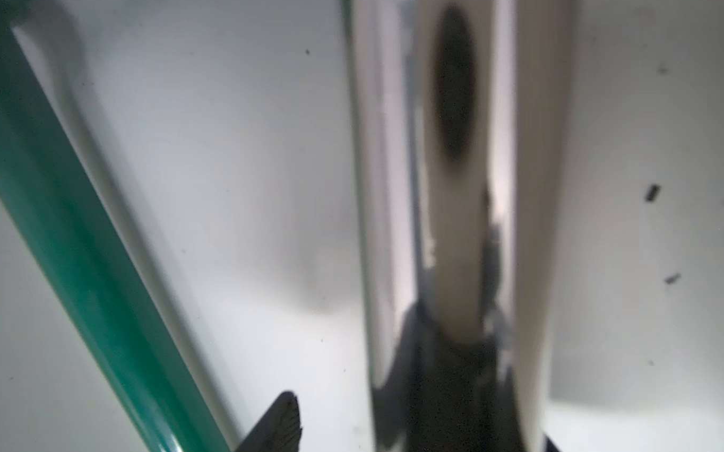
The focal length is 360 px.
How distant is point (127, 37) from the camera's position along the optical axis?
105 mm

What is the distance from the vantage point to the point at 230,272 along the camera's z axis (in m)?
0.125

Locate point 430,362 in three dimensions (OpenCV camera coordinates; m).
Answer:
(0.016, 0.029, 0.080)

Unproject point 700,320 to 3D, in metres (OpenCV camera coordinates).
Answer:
(0.073, 0.019, 0.070)

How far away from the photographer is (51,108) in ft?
0.392

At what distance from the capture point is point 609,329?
0.080 meters

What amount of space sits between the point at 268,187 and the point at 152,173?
0.146 ft

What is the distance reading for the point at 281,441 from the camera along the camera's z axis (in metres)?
0.085

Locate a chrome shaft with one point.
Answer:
(448, 182)

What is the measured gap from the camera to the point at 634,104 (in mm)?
63

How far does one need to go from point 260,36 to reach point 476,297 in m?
0.078

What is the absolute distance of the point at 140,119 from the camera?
0.377 feet

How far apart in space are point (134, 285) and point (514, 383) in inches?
5.01

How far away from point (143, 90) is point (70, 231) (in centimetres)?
4.8

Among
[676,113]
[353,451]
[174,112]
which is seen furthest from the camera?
[353,451]

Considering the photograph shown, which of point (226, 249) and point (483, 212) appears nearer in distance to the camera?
point (483, 212)

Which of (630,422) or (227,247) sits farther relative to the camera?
(227,247)

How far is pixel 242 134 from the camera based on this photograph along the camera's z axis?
10.2 centimetres
